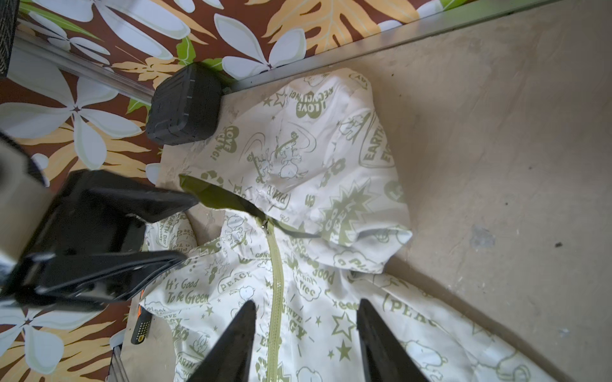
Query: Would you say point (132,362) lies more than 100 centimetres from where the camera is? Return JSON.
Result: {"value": false}
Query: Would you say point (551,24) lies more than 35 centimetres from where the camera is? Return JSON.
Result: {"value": false}
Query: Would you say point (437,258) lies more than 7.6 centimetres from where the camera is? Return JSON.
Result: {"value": true}
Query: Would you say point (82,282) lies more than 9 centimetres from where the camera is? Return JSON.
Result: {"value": true}
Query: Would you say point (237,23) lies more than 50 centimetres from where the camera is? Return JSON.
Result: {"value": false}
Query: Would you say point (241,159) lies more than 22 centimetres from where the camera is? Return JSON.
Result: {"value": true}
